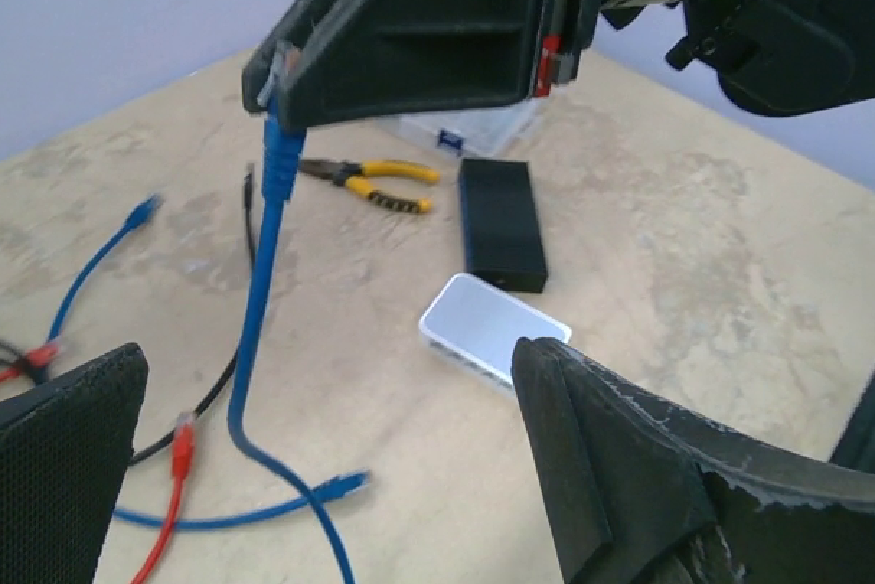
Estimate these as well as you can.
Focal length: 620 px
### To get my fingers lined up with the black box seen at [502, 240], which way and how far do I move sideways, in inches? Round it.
5 inches to the right

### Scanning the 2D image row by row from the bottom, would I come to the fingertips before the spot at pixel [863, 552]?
No

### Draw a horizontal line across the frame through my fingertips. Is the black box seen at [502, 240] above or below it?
Above

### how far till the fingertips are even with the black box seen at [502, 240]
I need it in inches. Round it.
About 11 inches

